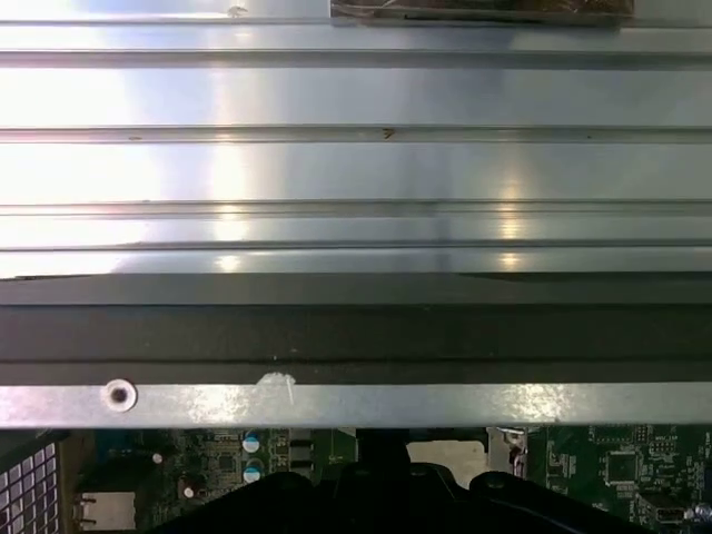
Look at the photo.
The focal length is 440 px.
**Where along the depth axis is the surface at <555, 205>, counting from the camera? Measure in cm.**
24.8 centimeters.

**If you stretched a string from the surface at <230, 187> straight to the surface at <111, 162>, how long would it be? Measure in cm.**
6.2 centimeters.

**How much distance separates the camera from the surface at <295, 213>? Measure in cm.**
24.4 centimeters.

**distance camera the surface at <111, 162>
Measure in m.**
0.229 meters.

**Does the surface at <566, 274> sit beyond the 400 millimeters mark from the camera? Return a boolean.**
False

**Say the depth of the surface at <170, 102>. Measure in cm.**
22.8 centimeters.

